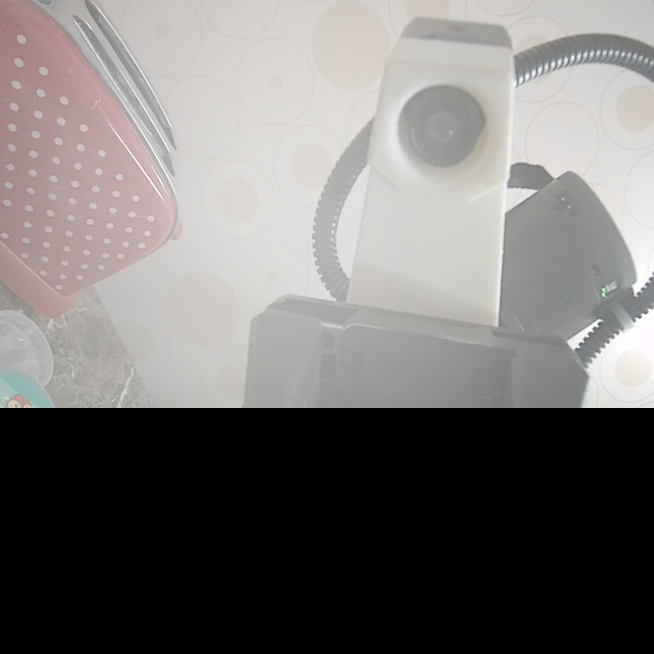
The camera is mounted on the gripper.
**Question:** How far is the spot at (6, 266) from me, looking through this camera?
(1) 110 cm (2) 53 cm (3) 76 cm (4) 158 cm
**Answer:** 2

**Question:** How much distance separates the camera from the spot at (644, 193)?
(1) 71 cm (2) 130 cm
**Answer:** 1

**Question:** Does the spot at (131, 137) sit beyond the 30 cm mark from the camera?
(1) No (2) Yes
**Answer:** 2

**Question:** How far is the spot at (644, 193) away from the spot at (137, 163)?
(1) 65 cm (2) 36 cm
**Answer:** 1

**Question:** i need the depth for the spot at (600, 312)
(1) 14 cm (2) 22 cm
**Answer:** 2

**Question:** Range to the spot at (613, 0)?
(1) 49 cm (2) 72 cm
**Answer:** 2

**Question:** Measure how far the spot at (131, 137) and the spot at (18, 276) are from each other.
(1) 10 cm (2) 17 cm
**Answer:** 2

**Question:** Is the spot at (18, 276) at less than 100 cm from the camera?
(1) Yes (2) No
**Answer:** 1

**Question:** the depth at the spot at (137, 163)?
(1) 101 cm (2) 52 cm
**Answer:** 2

